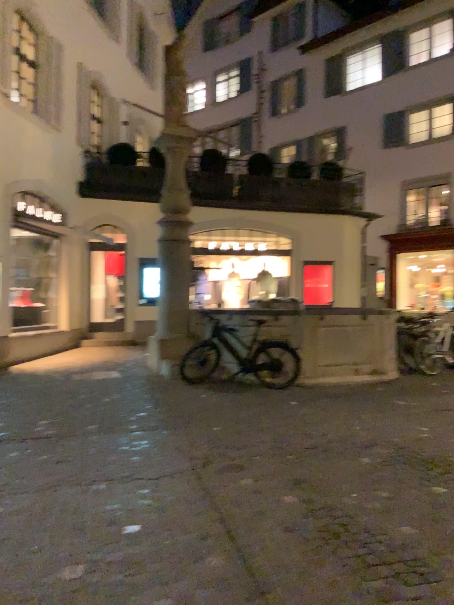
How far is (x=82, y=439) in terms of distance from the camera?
4.60m

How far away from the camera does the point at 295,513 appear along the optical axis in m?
3.03

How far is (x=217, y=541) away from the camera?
2.66 metres

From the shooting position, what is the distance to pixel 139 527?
2822mm

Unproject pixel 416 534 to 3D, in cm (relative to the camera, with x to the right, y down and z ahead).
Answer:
(105, 131, 277)

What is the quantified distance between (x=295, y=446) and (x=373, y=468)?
0.78 m

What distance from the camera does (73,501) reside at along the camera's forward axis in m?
3.20

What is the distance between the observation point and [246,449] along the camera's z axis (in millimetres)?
4355

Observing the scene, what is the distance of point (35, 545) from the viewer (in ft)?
8.59

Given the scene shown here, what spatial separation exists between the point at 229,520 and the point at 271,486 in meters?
0.61

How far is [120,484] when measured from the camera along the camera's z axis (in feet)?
11.4

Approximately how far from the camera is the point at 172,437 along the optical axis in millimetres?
4695

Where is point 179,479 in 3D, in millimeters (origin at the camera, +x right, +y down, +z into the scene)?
(-329, 1308, 3578)

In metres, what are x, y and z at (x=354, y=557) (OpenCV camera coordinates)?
(0.64, 1.31, 2.52)
